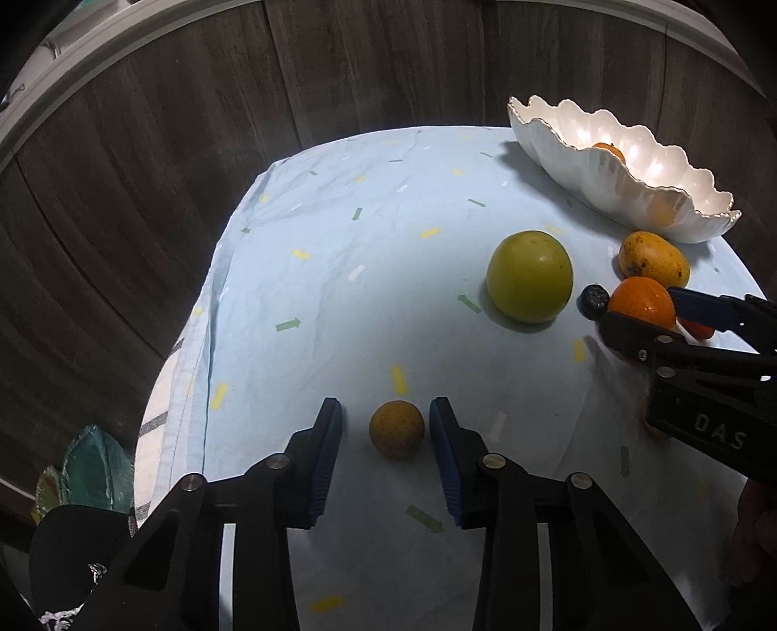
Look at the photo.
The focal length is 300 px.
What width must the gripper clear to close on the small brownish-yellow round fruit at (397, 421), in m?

0.021 m

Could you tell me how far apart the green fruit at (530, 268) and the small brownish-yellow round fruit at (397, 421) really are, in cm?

9.0 cm

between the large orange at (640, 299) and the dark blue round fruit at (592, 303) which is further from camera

The dark blue round fruit

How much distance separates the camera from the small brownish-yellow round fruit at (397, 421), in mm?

109 mm

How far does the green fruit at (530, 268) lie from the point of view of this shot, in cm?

12.5 cm

